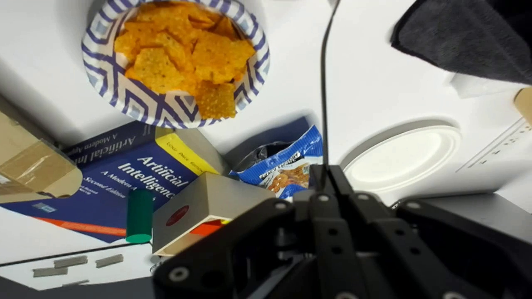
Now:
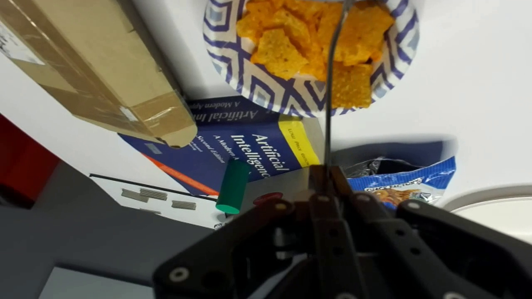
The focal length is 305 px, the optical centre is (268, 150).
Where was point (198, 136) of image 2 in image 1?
[85, 178]
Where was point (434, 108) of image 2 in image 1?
[283, 91]
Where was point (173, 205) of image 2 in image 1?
[98, 265]
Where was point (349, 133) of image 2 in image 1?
[231, 133]
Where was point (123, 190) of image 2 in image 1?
[34, 271]
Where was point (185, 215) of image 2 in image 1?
[115, 272]
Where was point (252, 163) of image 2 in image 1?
[152, 188]
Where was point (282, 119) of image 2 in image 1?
[158, 136]
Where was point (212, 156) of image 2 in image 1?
[110, 194]
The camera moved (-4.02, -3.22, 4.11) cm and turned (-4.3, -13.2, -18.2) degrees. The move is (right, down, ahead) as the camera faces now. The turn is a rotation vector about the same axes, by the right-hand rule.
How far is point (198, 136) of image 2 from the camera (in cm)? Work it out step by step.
In image 1: (85, 178)
Lens distortion: small
With the camera's turn undone = (85, 178) rotated by (4.3, 13.2, 18.2) degrees = (173, 111)
Shift in x = 173 - 198 = -25 px
Pixels from centre = 173 - 268 = -95 px
Depth = (focal length × move right - pixels from centre × move ahead) / shift = (305 × (-4.02) - (-95) × 4.11) / (-25) = (-1226.1 - (-390.45)) / (-25) = -835.65 / (-25) = 33.4 cm
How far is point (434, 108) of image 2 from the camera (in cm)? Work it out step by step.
In image 1: (283, 91)
Lens distortion: small
With the camera's turn undone = (283, 91) rotated by (4.3, 13.2, 18.2) degrees = (378, 84)
Shift in x = 378 - 434 = -56 px
Pixels from centre = 378 - 268 = 110 px
Depth = (focal length × move right - pixels from centre × move ahead) / shift = (305 × (-4.02) - 110 × 4.11) / (-56) = (-1226.1 - 452.1) / (-56) = -1678.2 / (-56) = 30.0 cm
